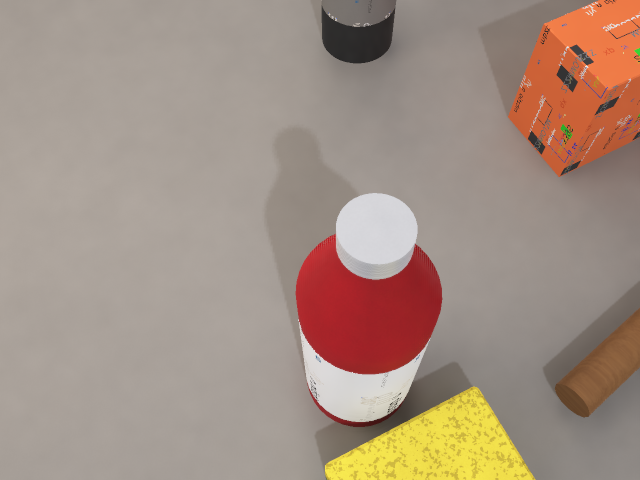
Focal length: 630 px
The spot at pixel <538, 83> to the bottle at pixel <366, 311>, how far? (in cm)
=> 27.2
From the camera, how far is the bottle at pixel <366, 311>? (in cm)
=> 25.1
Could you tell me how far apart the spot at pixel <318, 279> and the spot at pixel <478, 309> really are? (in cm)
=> 19.1
